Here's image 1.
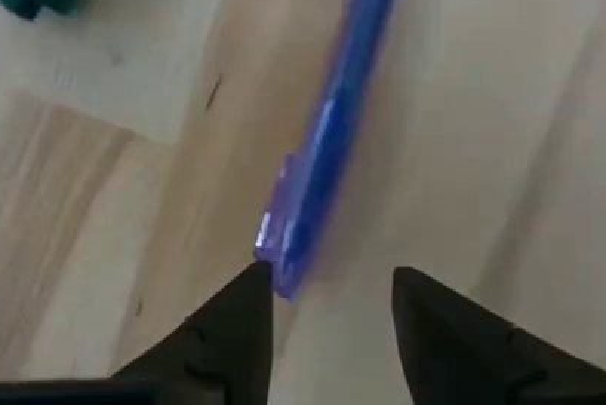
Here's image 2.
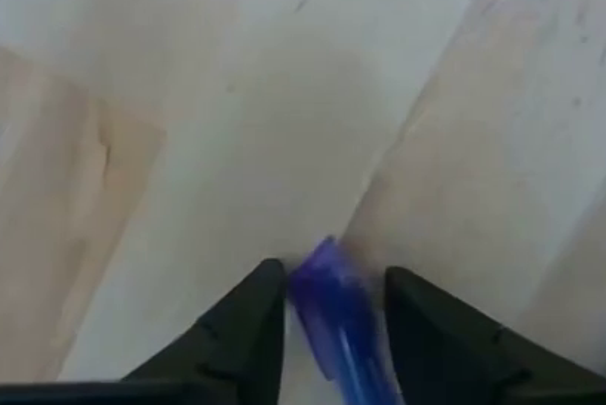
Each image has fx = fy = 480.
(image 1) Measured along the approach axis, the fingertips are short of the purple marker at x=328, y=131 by 1.5 centimetres.
